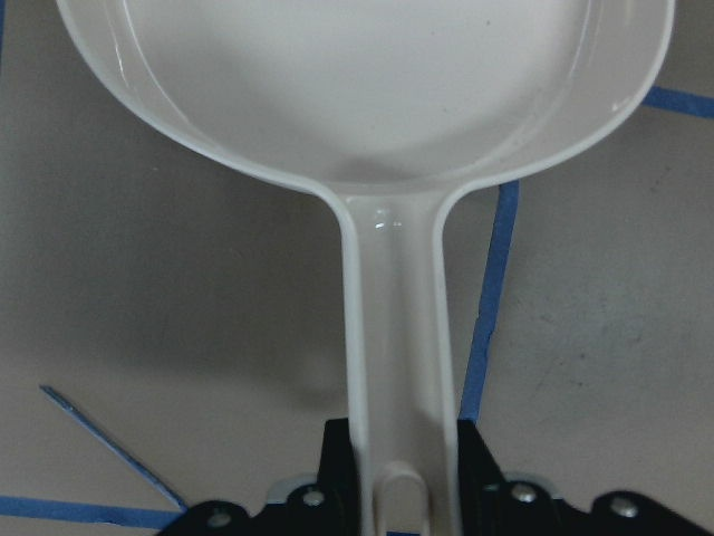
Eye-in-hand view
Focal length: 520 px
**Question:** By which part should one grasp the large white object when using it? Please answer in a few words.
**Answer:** By its narrow handle

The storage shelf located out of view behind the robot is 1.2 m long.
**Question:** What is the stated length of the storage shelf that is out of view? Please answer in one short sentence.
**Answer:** The storage shelf is 1.2 m long.

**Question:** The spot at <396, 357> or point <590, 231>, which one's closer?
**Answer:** It's the spot at <396, 357>.

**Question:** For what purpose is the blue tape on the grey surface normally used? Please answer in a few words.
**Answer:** Masking or marking surfaces

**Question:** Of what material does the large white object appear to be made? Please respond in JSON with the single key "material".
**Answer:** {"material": "plastic"}

